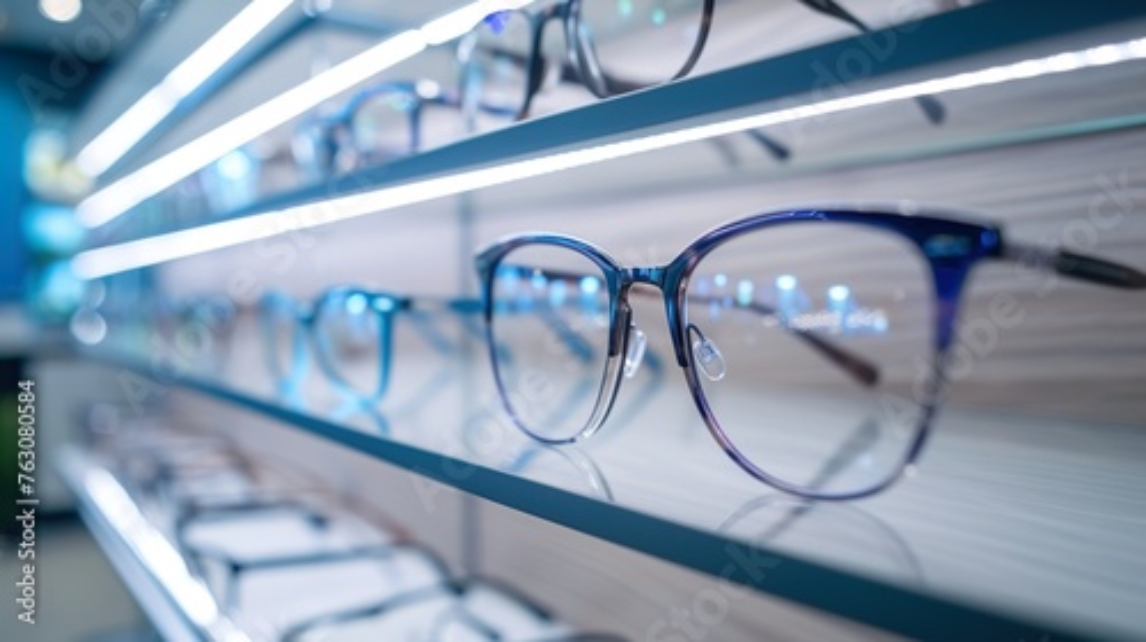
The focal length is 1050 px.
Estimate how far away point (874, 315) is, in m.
0.246
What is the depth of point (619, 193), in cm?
32.3
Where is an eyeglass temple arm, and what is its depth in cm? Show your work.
Pixel: (812, 340)
Edges: (514, 267), (876, 368)
Size in pixels = sqrt((876 - 514)^2 + (368 - 267)^2) = 376 px
True size ≈ 8.8 cm
Distance from the camera = focal length * true size / size in pixels = 1050 * 8.8 / 376 = 24.6 cm
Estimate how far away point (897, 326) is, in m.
0.242
